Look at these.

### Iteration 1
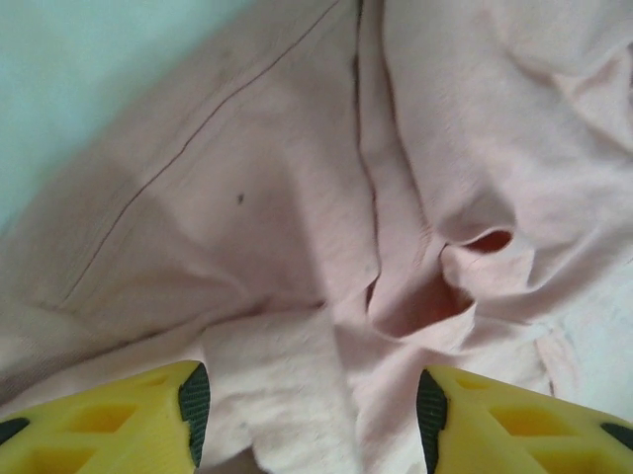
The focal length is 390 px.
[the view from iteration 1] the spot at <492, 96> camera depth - 13.4 cm

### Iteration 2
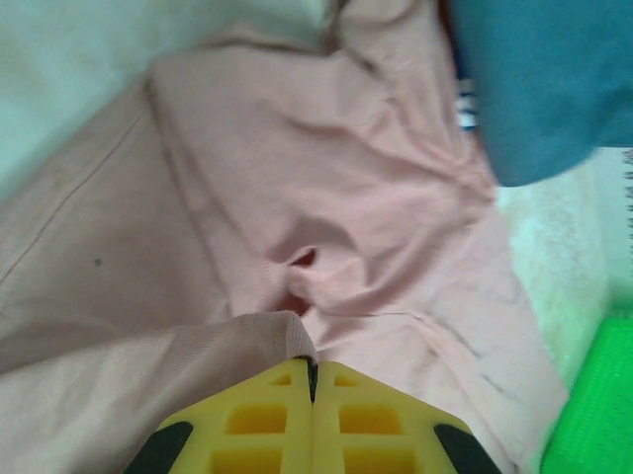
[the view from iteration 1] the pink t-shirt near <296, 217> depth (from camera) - 12.5 cm
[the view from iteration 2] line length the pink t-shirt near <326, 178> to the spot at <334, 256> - 4.1 cm
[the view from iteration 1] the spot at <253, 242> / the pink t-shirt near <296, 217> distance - 1.6 cm
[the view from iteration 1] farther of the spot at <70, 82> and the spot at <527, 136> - The spot at <527, 136>
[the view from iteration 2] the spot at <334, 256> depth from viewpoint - 20.3 cm
